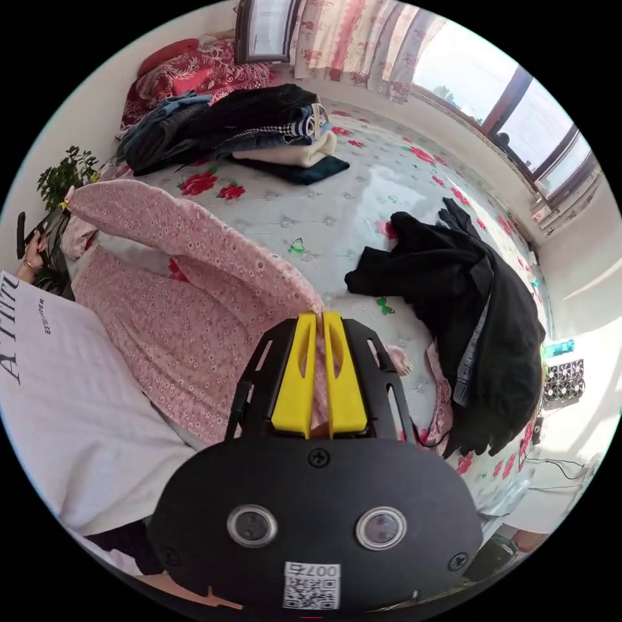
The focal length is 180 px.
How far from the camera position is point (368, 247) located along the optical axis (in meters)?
0.618

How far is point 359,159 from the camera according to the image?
837mm

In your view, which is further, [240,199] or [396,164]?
[396,164]

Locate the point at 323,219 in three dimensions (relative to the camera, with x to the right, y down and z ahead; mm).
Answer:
(48, -389, 657)

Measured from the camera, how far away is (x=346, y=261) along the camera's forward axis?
0.618 m

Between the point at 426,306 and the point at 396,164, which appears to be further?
the point at 396,164

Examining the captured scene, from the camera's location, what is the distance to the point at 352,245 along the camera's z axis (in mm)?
639

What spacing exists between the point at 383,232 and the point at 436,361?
1.811ft

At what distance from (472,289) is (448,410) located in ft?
1.449

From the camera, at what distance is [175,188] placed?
629 millimetres

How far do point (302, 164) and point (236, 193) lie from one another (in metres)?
0.323

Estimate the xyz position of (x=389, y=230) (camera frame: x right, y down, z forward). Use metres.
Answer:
(0.337, -0.378, 0.691)

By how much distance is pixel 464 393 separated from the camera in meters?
0.448

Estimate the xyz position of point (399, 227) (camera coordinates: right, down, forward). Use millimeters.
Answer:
(368, -377, 650)

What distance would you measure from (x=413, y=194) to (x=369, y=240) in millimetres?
561

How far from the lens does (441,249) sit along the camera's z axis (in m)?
0.503

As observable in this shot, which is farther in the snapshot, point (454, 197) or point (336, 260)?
point (454, 197)

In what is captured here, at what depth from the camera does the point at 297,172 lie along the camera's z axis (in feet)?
2.148

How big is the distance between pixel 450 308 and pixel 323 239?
20.40 inches

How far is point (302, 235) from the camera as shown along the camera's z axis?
62.4 centimetres

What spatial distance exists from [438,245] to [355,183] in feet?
1.764
